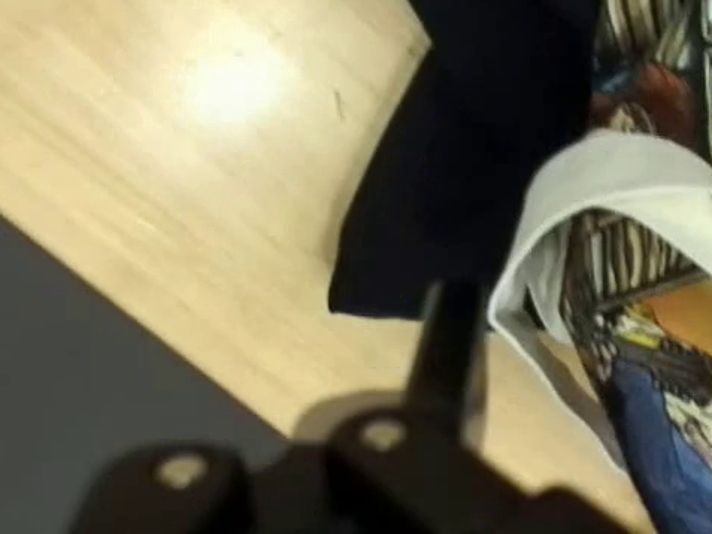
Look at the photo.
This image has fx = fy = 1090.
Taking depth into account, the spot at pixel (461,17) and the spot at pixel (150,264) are 6.3 inches apart.
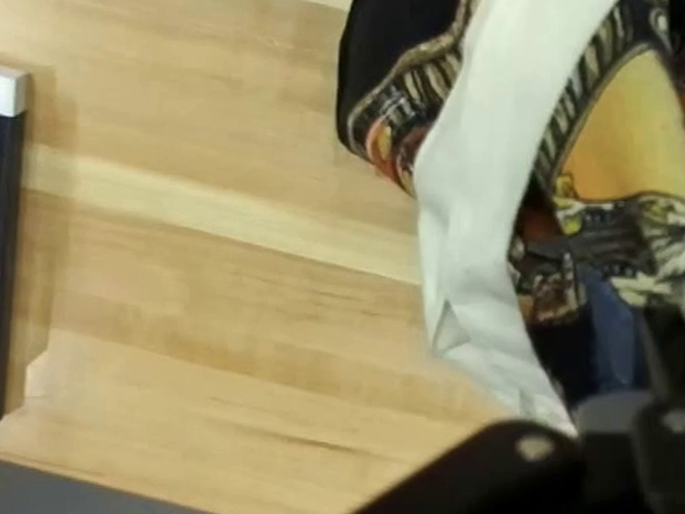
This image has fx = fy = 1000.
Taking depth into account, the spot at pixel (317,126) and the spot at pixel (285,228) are 2.3 inches apart.
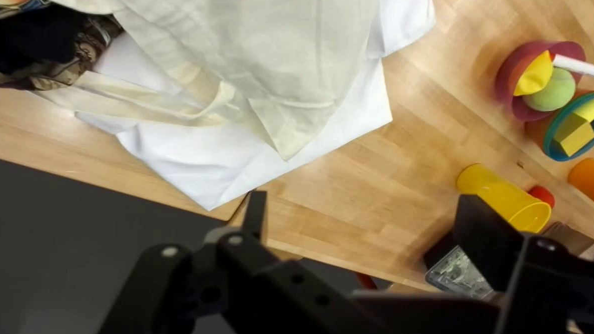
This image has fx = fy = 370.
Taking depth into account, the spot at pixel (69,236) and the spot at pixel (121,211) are 9.7 inches apart.
